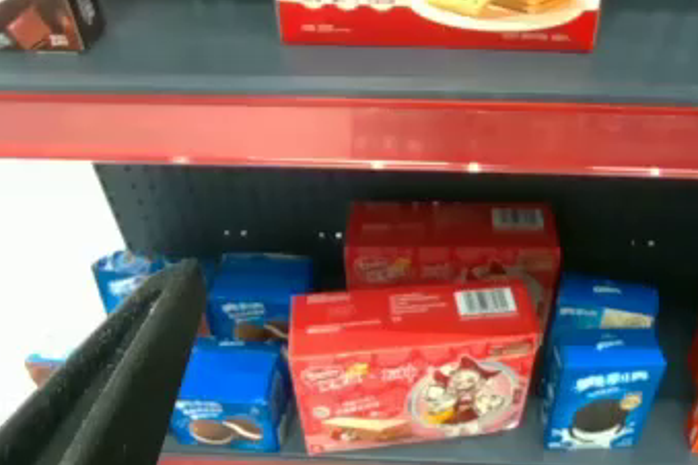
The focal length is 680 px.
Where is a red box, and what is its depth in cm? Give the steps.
Pixel: (408, 354)
Opposite edges: (293, 376), (536, 348)
Apparent size = sqrt((536 - 293)^2 + (376 - 348)^2) = 245 px
Real size ≈ 22.4 cm
Distance = focal length * real size / apparent size = 680 * 22.4 / 245 = 62.2 cm
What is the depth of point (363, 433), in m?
0.685
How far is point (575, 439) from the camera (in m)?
0.688
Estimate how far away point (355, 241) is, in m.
0.710
